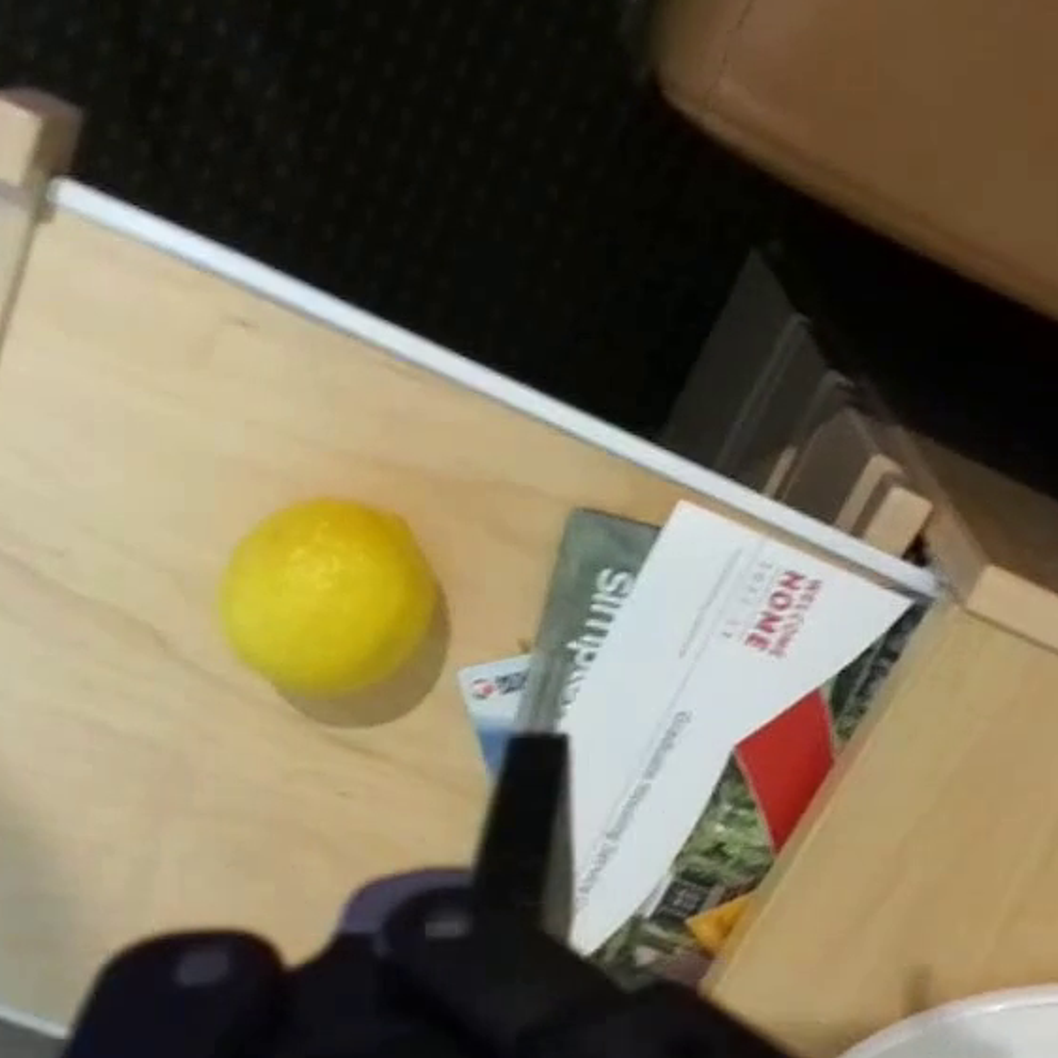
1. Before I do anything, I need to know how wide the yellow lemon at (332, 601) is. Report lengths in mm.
Just about 71 millimeters.
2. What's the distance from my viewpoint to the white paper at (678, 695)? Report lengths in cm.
Roughly 53.6 centimeters from the viewpoint.
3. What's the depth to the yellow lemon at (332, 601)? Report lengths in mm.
The depth is 460 millimeters.
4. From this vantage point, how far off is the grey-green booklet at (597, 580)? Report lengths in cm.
Approximately 51.6 centimeters.
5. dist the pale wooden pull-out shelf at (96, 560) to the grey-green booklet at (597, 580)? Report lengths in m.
It comes to 0.185 meters.
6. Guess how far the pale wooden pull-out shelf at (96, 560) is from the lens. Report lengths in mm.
510 millimeters.
